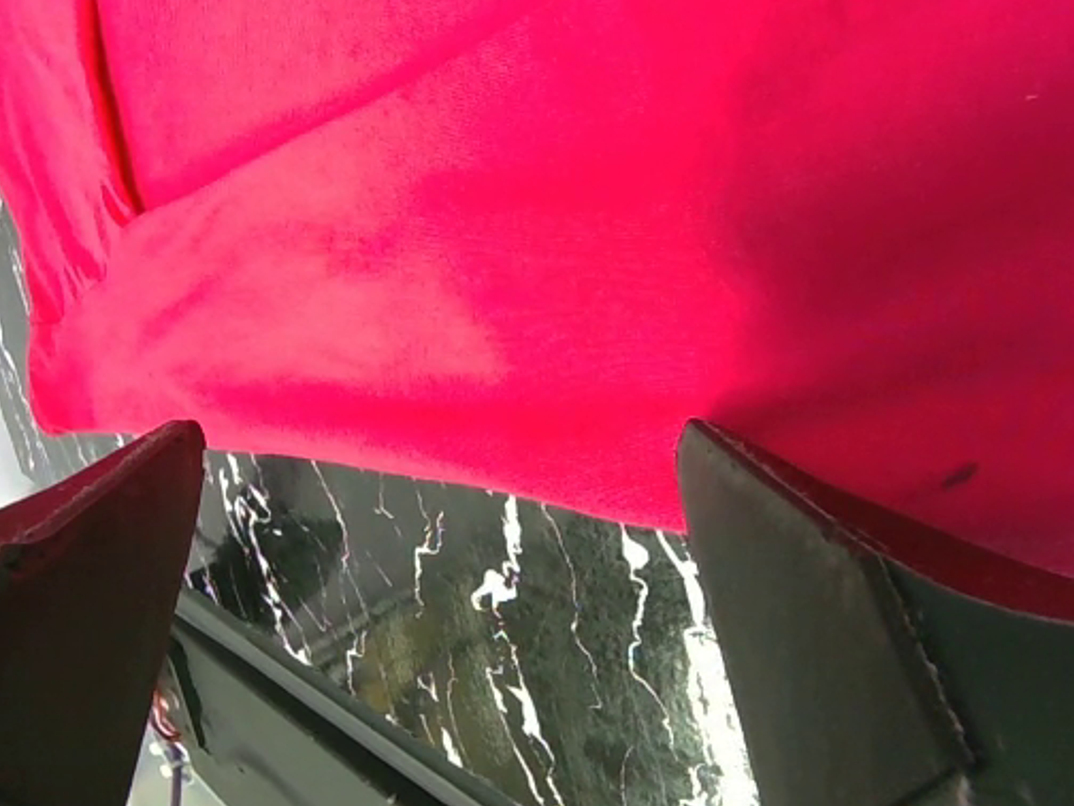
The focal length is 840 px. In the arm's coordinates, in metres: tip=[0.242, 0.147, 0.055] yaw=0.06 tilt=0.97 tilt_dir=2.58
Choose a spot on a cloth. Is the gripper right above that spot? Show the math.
Cloth: at (461, 146)
Going straight down, the gripper lands at: (579, 381)
Gap right in the picture ≈ -0.034 m
Gap up in the picture ≈ 0.044 m
Picture right, in the arm's axes = (cos(yaw), sin(yaw)) = (cos(0.06), sin(0.06)) = (0.998, 0.060)
Picture up, in the arm's axes = (-sin(yaw), cos(yaw)) = (-0.060, 0.998)
Move = gap right · picture right + gap up · picture up = -0.034 · (0.998, 0.060) + 0.044 · (-0.060, 0.998) = (-0.037, 0.042) m
New position = tip + move = (0.242, 0.147) + (-0.037, 0.042) = (0.205, 0.189) m
Length of the move = √((-0.037)² + 0.042²) = 0.056 m
Lined up (within 0.02 m)? 0.056 ≥ 0.02, so no
